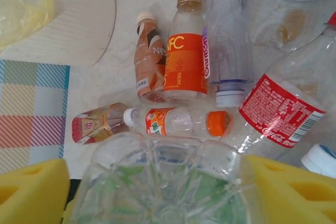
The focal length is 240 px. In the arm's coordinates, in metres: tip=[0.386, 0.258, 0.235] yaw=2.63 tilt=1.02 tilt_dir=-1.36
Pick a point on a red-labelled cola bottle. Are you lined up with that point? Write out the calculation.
Red-labelled cola bottle: pixel (281, 112)
Going straight down, the gripper lands at: (312, 148)
Offset right in the image ≈ -0.004 m
Offset up in the image ≈ 0.032 m
Image right, in the arm's axes = (cos(yaw), sin(yaw)) = (cos(2.63), sin(2.63)) = (-0.872, 0.490)
Image up, in the arm's axes = (-sin(yaw), cos(yaw)) = (-0.490, -0.872)
Move = offset right × image right + offset up × image up = -0.004 × (-0.872, 0.490) + 0.032 × (-0.490, -0.872) = (-0.012, -0.030) m
New position = tip + move = (0.386, 0.258) + (-0.012, -0.030) = (0.374, 0.228) m
Length of the move = √((-0.012)² + (-0.030)²) = 0.032 m
Lined up (within 0.02 m)? 0.032 ≥ 0.02, so no
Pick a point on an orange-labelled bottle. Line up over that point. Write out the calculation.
Orange-labelled bottle: pixel (185, 58)
Going straight down, the gripper lands at: (312, 148)
Offset right in the image ≈ -0.108 m
Offset up in the image ≈ 0.110 m
Image right, in the arm's axes = (cos(yaw), sin(yaw)) = (cos(2.63), sin(2.63)) = (-0.872, 0.490)
Image up, in the arm's axes = (-sin(yaw), cos(yaw)) = (-0.490, -0.872)
Move = offset right × image right + offset up × image up = -0.108 × (-0.872, 0.490) + 0.110 × (-0.490, -0.872) = (0.040, -0.149) m
New position = tip + move = (0.386, 0.258) + (0.040, -0.149) = (0.426, 0.109) m
Length of the move = √(0.040² + (-0.149)²) = 0.154 m
Lined up before moving (within 0.02 m)? 0.154 ≥ 0.02, so no
